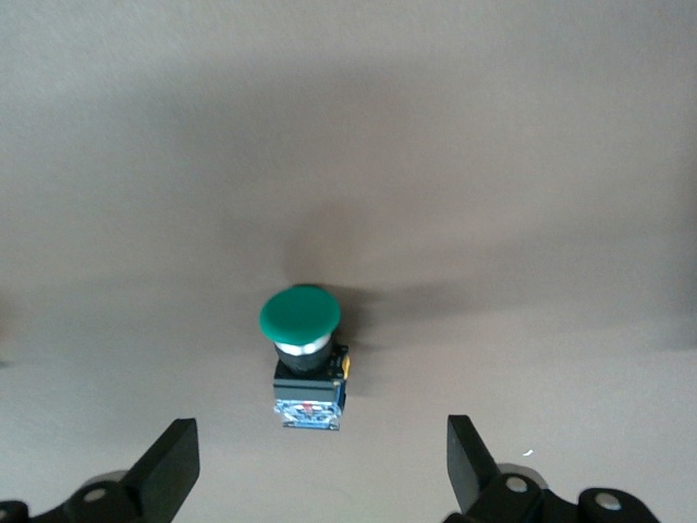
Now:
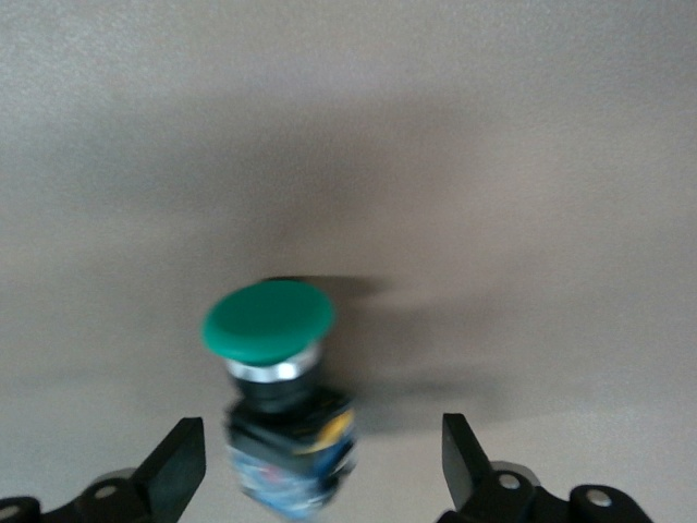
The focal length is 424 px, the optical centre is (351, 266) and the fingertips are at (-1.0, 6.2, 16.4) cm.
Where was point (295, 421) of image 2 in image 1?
[317, 374]
